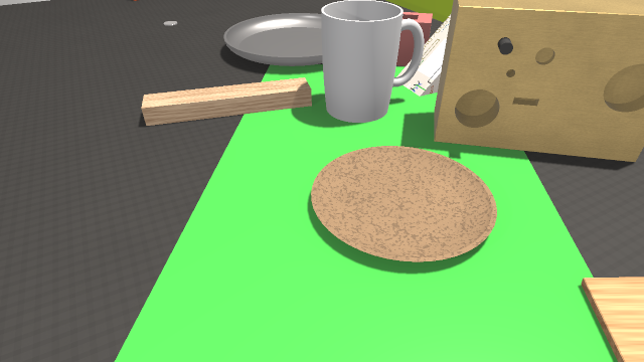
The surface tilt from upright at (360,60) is 2 degrees.
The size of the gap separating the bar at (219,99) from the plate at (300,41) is 56 millimeters.
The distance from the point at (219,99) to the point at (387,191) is 203 millimeters.
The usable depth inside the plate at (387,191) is 7 millimeters.
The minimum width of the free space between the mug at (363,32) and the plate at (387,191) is 60 millimeters.
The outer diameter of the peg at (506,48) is 10 millimeters.
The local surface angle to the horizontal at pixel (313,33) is 0 degrees.
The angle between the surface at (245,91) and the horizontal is 1 degree.
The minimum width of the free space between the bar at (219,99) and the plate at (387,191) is 112 millimeters.
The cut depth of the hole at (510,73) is 11 millimeters.
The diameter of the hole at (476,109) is 37 millimeters.
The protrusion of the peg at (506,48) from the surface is 13 millimeters.
